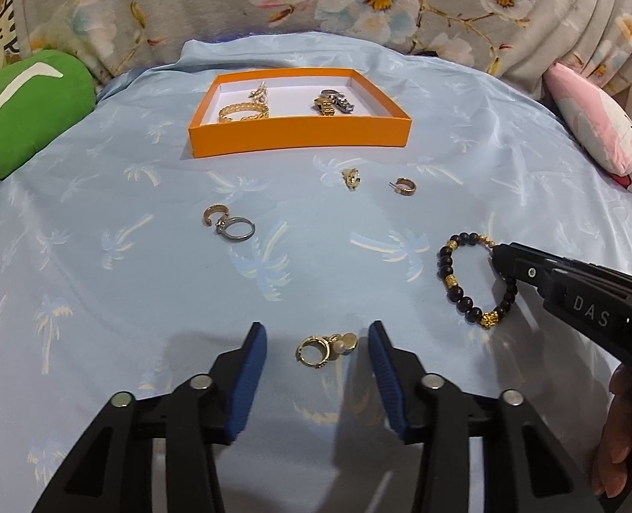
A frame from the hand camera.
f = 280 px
Question: Find the difference in distance from the camera, the point at (314, 32) versus the orange tray at (299, 131).
[a] 192 millimetres
[b] 318 millimetres
Answer: a

Question: Estimate the extra distance from the camera to the point at (340, 204) compared with the point at (185, 374).
[a] 171 millimetres
[b] 80 millimetres
Answer: b

Question: Could you estimate how far the point at (263, 493) is from the camera?
[a] 158 millimetres
[b] 309 millimetres
[c] 81 millimetres
Answer: c

Question: How far away does the point at (534, 145) sit from the point where this was shot?
[a] 606 millimetres
[b] 335 millimetres
[c] 185 millimetres
Answer: b

